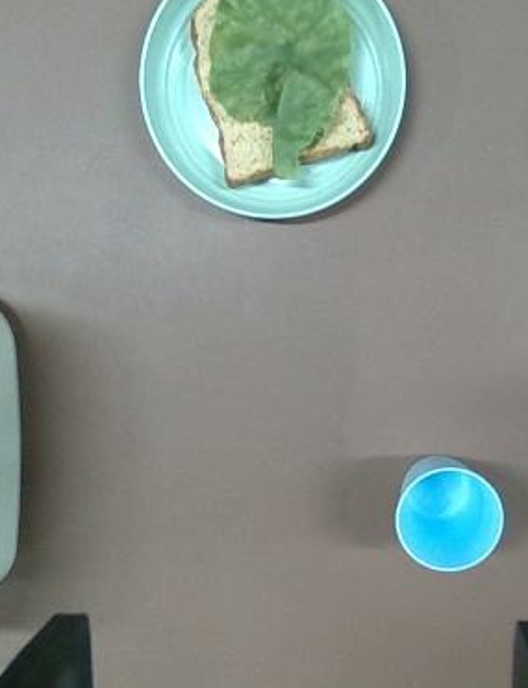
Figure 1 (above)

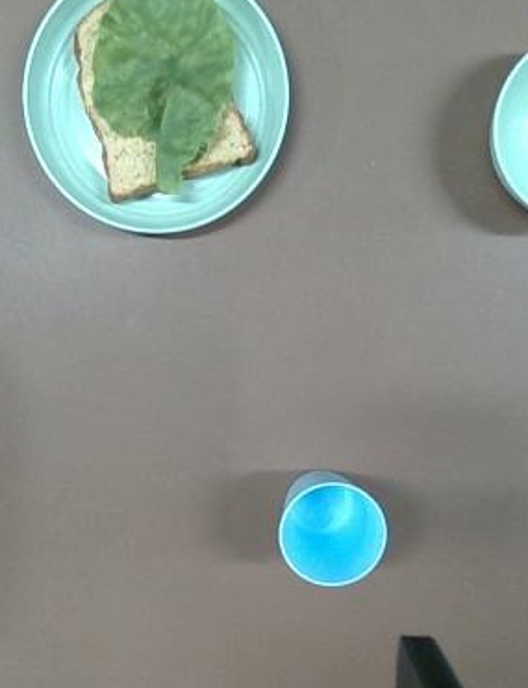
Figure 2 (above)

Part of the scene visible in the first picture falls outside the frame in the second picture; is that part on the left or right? left
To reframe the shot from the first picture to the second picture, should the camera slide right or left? right
